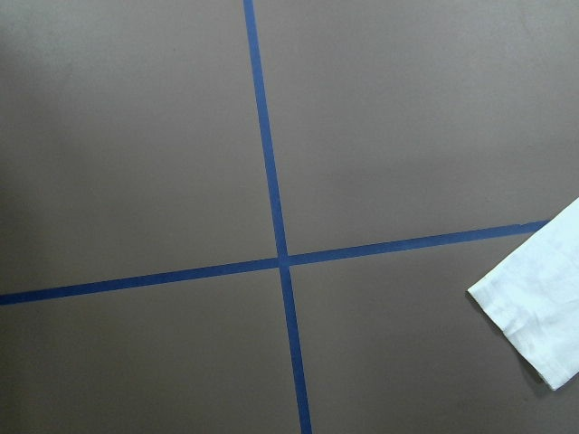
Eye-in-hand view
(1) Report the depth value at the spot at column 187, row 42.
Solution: 434 mm
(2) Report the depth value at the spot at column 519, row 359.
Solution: 395 mm
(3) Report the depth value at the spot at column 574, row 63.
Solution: 426 mm
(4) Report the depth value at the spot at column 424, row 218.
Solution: 411 mm
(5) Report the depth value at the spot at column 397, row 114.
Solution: 423 mm
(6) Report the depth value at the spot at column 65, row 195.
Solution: 418 mm
